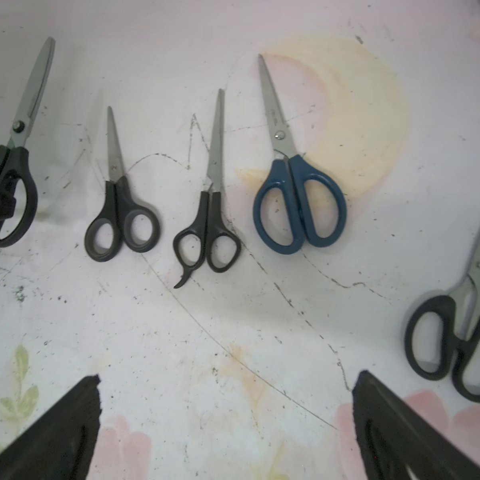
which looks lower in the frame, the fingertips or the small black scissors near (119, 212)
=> the fingertips
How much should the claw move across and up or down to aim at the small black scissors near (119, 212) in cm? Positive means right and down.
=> (-9.0, -0.2)
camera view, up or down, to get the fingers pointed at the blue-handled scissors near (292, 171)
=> up
